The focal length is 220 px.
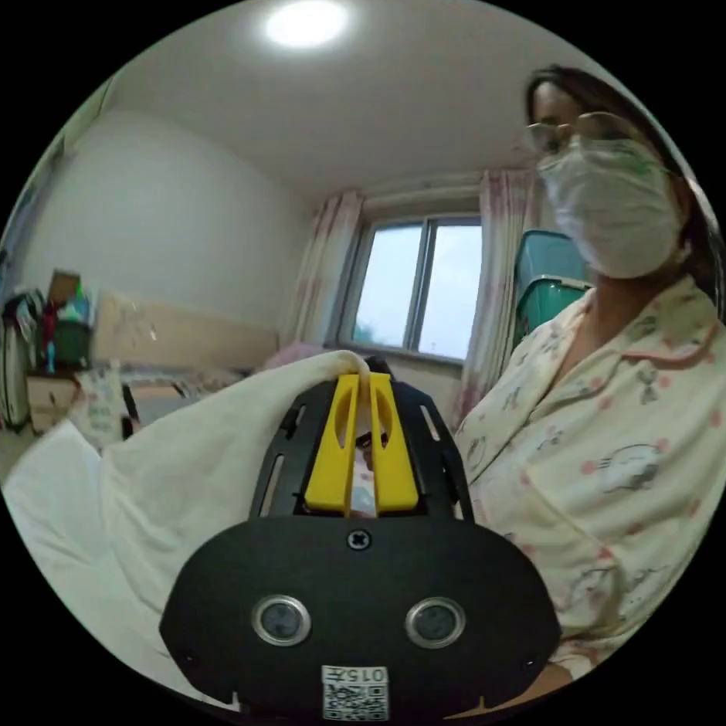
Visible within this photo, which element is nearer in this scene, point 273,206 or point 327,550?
point 327,550

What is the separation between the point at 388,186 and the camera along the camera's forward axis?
247.4 centimetres

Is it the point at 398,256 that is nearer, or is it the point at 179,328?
the point at 179,328

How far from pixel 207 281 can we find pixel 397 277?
2.420 m

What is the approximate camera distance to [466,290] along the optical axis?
2248mm

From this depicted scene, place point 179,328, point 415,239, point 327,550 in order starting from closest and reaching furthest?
point 327,550 → point 179,328 → point 415,239

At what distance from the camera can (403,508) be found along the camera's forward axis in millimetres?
59

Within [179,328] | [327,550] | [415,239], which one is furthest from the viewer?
[415,239]

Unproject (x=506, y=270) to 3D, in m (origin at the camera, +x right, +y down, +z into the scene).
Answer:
(1.403, -0.918, 1.761)

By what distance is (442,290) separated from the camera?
7.885 ft

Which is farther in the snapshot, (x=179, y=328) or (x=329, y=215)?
(x=329, y=215)

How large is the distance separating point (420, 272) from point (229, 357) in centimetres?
265.0

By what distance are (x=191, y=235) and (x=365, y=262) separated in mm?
2370

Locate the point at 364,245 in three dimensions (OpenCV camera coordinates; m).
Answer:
(0.026, -1.773, 3.016)

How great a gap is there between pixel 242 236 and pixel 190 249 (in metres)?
0.720

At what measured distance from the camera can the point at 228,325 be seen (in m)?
2.447

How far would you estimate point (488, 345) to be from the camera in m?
1.806

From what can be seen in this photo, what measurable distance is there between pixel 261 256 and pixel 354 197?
158.0 centimetres

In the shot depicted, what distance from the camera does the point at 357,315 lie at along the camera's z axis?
3.076m

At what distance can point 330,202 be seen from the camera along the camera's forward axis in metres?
2.892

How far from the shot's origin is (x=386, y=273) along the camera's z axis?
2.841 meters

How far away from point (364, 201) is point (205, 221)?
2189 millimetres

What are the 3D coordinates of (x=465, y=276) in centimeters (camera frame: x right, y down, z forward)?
(118.4, -101.6, 225.8)
